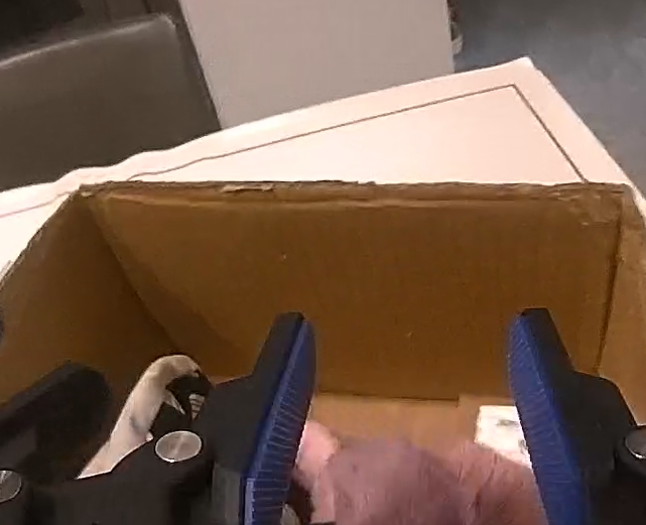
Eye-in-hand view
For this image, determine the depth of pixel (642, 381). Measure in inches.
6.4 inches
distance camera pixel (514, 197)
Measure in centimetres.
20.4 centimetres
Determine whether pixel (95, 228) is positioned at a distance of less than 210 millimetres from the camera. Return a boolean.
false
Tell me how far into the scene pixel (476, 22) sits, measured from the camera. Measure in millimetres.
2172 millimetres
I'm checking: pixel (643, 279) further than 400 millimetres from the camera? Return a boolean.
false
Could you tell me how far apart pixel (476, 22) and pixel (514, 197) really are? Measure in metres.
2.214 metres
